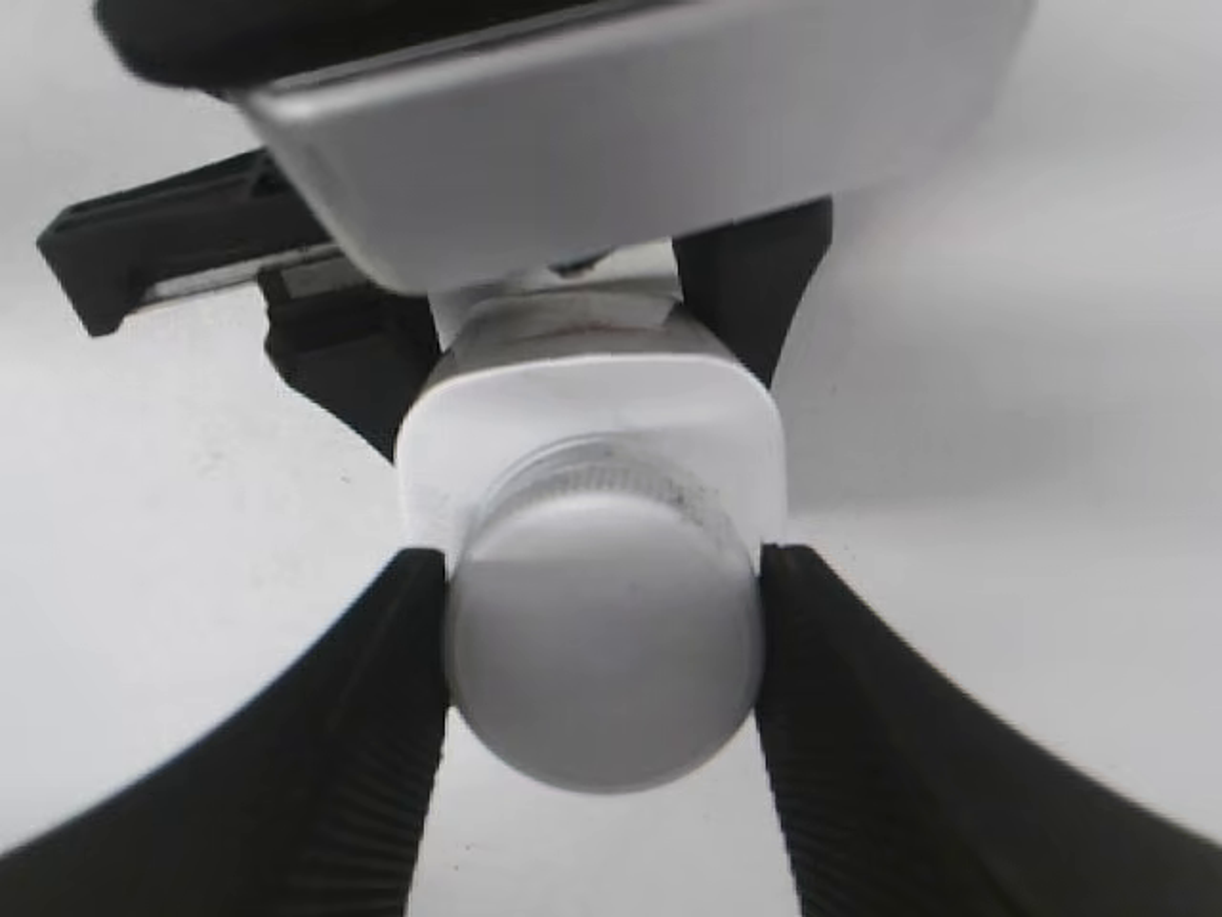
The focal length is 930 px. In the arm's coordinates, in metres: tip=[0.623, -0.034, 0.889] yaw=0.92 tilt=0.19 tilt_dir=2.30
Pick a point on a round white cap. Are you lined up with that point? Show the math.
Round white cap: pixel (602, 640)
Where the gripper would land: (606, 619)
Gap right in the picture ~ -0.001 m
Gap up in the picture ~ 0.004 m
Picture right, in the arm's axes = (cos(yaw), sin(yaw)) = (cos(0.92), sin(0.92)) = (0.606, 0.796)
Picture up, in the arm's axes = (-sin(yaw), cos(yaw)) = (-0.796, 0.606)
Move = gap right * picture right + gap up * picture up = -0.001 * (0.606, 0.796) + 0.004 * (-0.796, 0.606) = (-0.004, 0.002) m
Goal = tip + move = (0.623, -0.034) + (-0.004, 0.002) = (0.619, -0.032) m
Length of the move = sqrt((-0.004)**2 + 0.002**2) = 0.004 m
Lined up (within 0.02 m)? 0.004 < 0.02, so yes
